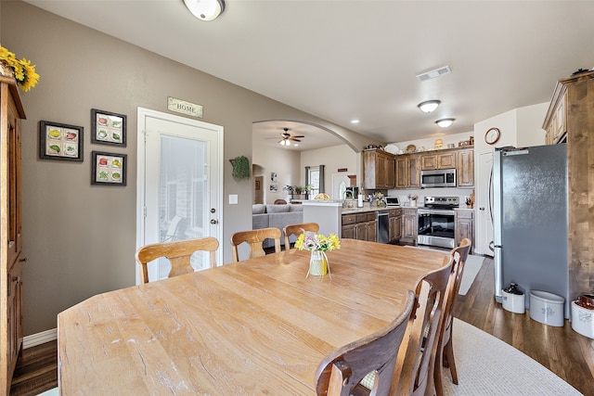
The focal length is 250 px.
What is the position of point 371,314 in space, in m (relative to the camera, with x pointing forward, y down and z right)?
(0.95, 0.45, 0.29)

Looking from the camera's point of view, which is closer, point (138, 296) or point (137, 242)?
point (138, 296)

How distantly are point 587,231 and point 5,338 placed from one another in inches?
171

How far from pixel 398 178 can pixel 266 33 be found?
5.48 meters

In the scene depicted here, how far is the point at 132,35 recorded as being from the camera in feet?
7.74

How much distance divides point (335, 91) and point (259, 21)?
1.70 m

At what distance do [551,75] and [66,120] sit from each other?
17.3 ft

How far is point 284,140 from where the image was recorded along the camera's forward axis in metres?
6.83

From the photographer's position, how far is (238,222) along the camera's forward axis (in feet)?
11.1

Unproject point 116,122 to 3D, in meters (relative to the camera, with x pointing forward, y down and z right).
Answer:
(2.38, -0.72, -1.73)

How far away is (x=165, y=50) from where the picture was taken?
259 centimetres

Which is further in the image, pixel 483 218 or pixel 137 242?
pixel 483 218

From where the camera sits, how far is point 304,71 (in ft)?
9.98

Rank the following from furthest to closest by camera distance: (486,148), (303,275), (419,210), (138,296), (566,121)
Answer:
(419,210) → (486,148) → (566,121) → (303,275) → (138,296)

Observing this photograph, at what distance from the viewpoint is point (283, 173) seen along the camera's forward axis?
9.22 metres

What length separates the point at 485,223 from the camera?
497 cm

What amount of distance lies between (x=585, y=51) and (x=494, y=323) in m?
2.92

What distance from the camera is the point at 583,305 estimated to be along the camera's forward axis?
219cm

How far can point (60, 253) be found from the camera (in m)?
2.10

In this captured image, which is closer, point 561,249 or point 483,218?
point 561,249

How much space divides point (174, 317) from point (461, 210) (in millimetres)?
6056

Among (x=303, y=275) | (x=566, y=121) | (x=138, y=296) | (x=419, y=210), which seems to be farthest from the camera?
(x=419, y=210)

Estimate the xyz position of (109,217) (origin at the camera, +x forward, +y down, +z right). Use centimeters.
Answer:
(234, 18, -177)
